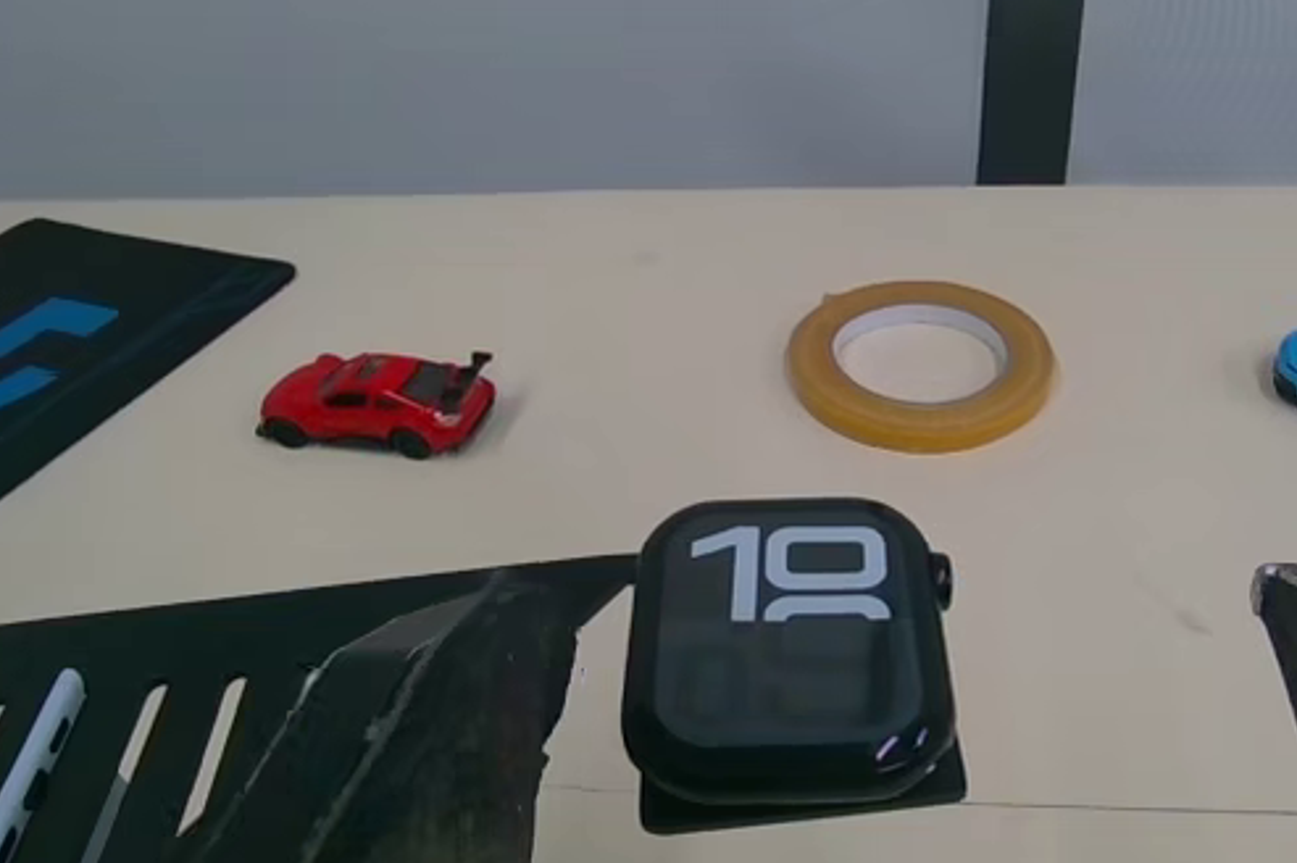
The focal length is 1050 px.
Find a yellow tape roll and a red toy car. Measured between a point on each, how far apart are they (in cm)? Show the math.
Yellow tape roll: at (872, 419), depth ≈ 43.0 cm
Red toy car: at (414, 406), depth ≈ 43.0 cm
Gap in the image plane ≈ 18.9 cm
Depth gap = 43.0 - 43.0 = 0.0 cm
Total distance = sqrt(gap in the image plane^2 + depth gap^2) = sqrt(18.9^2 + 0.0^2) = 18.9 cm
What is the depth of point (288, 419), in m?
0.44
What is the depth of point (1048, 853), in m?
0.29
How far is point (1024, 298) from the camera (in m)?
0.51
